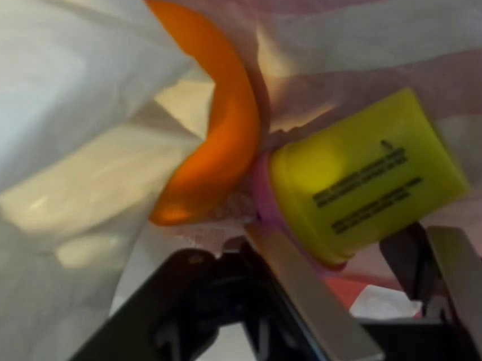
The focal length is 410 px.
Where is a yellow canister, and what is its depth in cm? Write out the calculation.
Position in the image: (362, 177)
Edge pixels: (284, 221), (437, 134)
Size in pixels = √((437 − 284)² + (221 − 134)²) = 176 px
Actual size ≈ 5.3 cm
Distance = focal length × actual size ÷ size in pixels = 410 × 5.3 ÷ 176 = 12.3 cm
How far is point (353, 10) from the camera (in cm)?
13.4
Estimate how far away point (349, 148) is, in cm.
12.5
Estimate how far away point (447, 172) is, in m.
0.123
